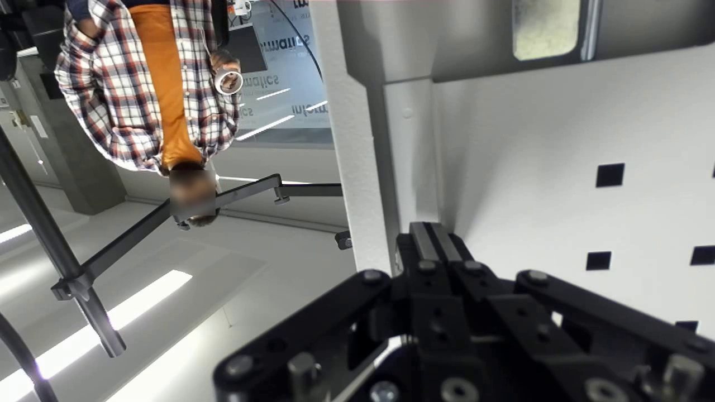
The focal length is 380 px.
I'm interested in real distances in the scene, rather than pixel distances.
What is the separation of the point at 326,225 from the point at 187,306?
1767 millimetres

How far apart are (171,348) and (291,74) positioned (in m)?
2.524

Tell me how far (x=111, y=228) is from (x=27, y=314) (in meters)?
2.059

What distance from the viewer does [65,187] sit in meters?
5.454

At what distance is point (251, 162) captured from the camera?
4.342m

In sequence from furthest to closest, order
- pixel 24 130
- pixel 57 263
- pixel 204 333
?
pixel 24 130 → pixel 204 333 → pixel 57 263

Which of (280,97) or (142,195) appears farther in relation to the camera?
(142,195)

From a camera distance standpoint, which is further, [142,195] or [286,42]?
[142,195]

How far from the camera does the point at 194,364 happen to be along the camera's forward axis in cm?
217.8

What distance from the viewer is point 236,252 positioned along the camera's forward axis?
3.429m

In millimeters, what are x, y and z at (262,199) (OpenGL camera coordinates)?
(-1028, 17, -4423)

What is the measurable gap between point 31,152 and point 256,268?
4893mm

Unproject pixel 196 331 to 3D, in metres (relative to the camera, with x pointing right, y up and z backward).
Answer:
(-0.994, -0.839, -2.449)

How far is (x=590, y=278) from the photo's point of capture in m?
0.191

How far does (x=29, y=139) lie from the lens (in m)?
5.309

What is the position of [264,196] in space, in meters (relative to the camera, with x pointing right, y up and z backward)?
(-1.004, 0.043, -4.406)

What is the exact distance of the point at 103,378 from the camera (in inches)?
79.80

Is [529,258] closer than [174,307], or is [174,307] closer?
[529,258]

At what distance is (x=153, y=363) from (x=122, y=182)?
4645mm

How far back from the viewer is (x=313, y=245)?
366.4 cm

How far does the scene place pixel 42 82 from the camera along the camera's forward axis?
467.5 centimetres

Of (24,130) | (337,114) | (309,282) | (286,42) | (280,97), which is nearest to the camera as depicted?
(337,114)

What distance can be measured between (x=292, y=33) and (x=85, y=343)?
2787 millimetres
